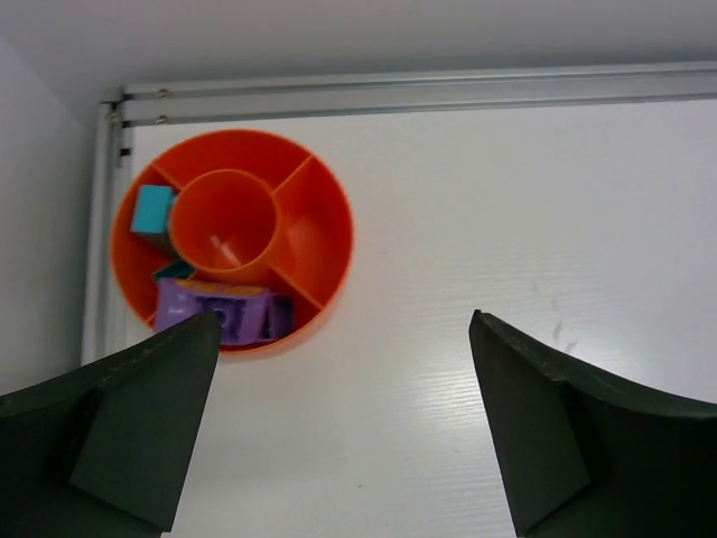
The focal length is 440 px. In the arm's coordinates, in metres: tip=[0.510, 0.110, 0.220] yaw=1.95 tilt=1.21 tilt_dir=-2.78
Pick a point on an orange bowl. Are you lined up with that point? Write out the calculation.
Orange bowl: pixel (260, 218)
Where the gripper would land if it went straight down: (343, 381)
Error right in the picture ≈ -0.060 m
Error up in the picture ≈ 0.108 m
Picture right, in the arm's axes = (cos(yaw), sin(yaw)) = (cos(1.95), sin(1.95)) = (-0.370, 0.929)
Picture up, in the arm's axes = (-sin(yaw), cos(yaw)) = (-0.929, -0.370)
Move = error right × picture right + error up × picture up = -0.060 × (-0.370, 0.929) + 0.108 × (-0.929, -0.370) = (-0.078, -0.096) m
New position = tip + move = (0.510, 0.110) + (-0.078, -0.096) = (0.432, 0.014) m
Length of the move = √((-0.078)² + (-0.096)²) = 0.124 m
Lined up (within 0.02 m)? 0.124 ≥ 0.02, so no
